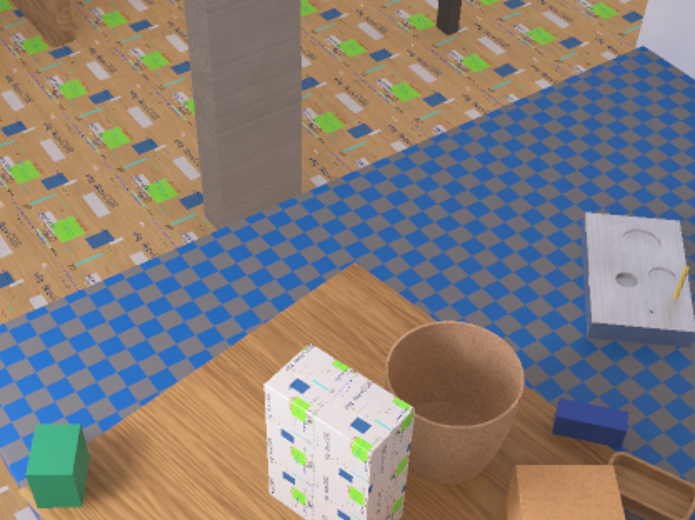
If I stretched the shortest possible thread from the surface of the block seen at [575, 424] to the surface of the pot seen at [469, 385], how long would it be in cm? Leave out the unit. 5.2
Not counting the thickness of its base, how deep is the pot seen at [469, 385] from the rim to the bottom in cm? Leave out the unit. 10.1
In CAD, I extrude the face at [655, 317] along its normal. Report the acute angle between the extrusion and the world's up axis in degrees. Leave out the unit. 1
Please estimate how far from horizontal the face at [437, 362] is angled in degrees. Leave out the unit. 83
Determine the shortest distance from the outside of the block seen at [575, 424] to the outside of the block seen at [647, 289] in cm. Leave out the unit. 11.2
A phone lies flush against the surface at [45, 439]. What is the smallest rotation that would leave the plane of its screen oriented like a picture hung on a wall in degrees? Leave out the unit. 90
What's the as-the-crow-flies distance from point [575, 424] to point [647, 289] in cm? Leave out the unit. 20.6
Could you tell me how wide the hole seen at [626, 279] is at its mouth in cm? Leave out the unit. 2.4
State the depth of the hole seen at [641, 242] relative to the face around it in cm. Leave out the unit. 0.4
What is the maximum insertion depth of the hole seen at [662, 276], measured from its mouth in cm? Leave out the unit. 0.4
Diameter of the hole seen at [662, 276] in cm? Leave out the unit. 2.9
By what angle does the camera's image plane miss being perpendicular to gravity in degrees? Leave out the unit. 46
